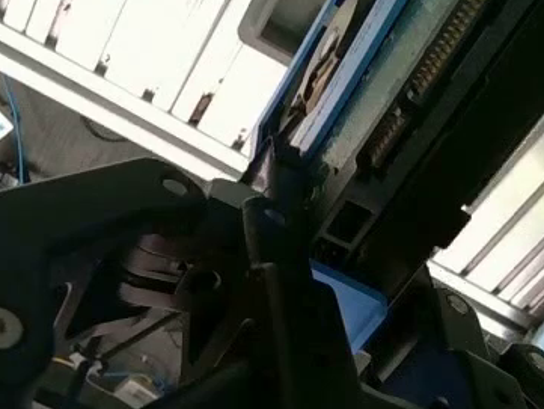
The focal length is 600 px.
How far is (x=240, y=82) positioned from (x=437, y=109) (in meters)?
0.37

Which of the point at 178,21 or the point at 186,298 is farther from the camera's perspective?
the point at 178,21

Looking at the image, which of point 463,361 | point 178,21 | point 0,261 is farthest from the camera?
point 178,21

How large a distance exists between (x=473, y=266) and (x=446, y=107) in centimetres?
46.5

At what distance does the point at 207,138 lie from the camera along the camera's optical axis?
494 millimetres

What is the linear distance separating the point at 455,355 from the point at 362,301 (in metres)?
0.03

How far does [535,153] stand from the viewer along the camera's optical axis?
487mm

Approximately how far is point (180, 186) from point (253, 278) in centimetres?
2.6

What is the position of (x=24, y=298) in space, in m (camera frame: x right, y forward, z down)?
(-0.031, 0.074, 0.012)

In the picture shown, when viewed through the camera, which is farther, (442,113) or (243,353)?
(442,113)

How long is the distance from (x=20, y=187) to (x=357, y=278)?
0.224 feet

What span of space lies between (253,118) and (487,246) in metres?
0.24

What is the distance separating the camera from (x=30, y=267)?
0.259ft

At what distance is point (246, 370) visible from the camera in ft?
0.27

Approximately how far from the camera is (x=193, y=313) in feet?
0.35

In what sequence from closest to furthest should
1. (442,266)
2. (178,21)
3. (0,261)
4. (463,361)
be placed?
(0,261)
(463,361)
(178,21)
(442,266)

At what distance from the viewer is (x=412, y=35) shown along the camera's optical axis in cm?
12.1

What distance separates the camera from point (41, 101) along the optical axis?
1375 mm

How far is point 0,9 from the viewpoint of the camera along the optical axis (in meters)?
0.46

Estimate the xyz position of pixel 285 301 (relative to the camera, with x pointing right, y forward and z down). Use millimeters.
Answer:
(2, 90, 15)

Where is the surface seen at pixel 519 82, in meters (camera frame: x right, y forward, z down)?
(0.044, 0.107, -0.022)

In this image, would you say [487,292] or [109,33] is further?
[487,292]

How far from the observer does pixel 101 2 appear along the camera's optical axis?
44.8 cm
